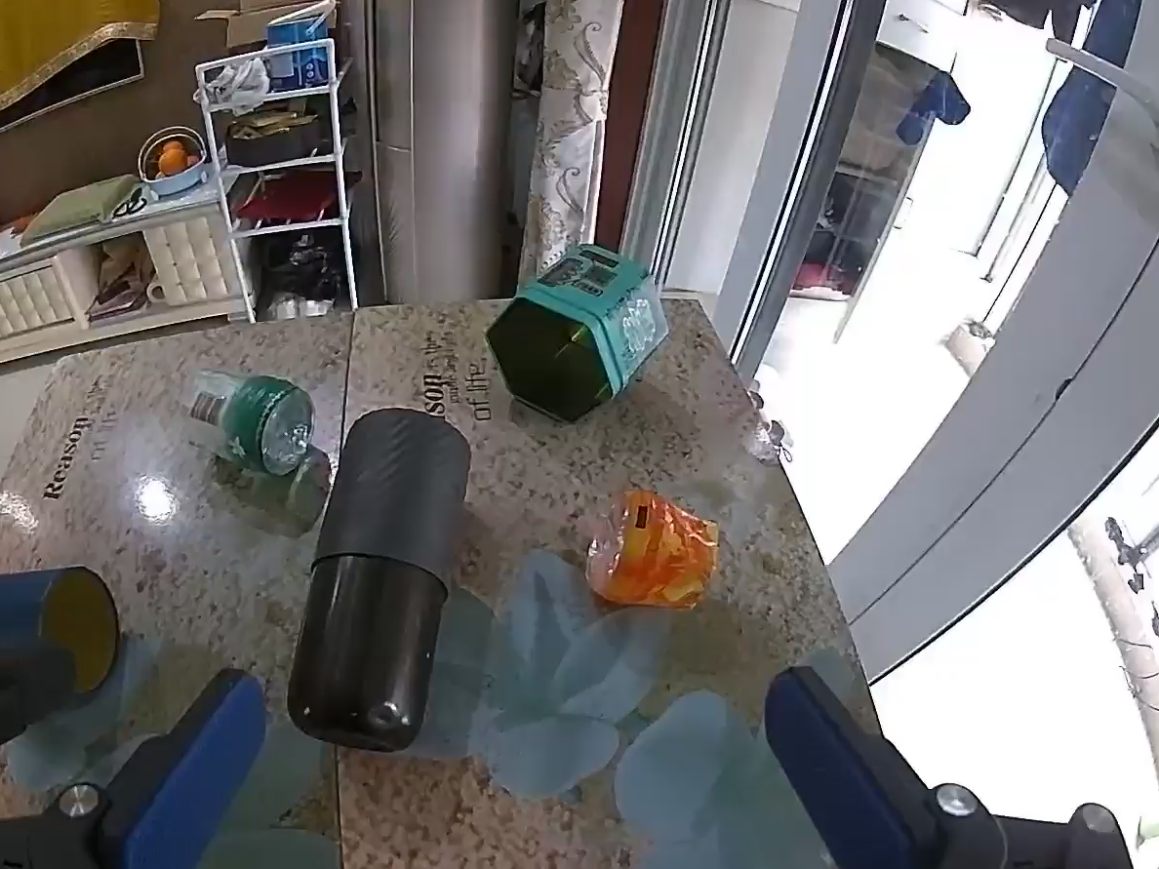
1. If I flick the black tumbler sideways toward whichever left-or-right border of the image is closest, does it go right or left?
left
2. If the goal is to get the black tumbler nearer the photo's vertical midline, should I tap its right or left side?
left
